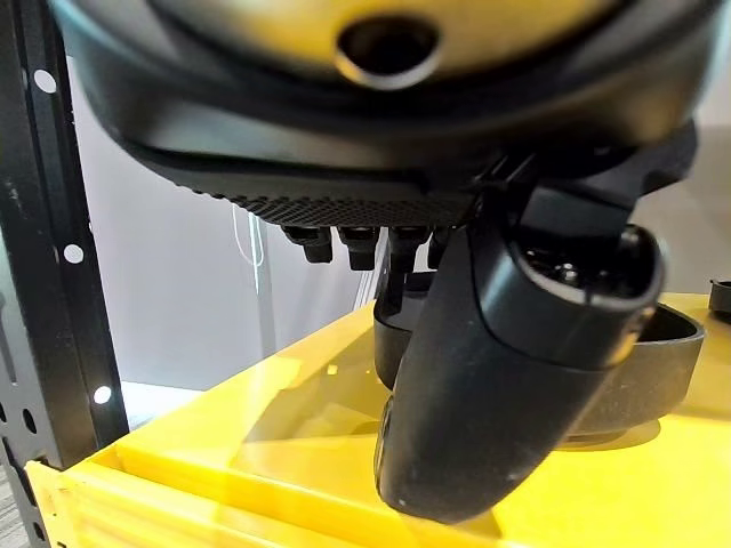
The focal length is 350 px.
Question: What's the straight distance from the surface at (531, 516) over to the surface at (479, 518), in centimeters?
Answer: approx 1.6 centimeters

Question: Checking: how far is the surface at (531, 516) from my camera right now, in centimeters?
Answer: It's about 10.7 centimeters away.

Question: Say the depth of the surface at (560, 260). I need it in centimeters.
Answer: Approximately 5.6 centimeters.

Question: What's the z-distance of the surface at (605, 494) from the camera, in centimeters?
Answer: Depth: 11.4 centimeters.

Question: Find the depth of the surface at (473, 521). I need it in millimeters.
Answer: I'd say 106 millimeters.

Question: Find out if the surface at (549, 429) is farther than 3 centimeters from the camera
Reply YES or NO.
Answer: YES

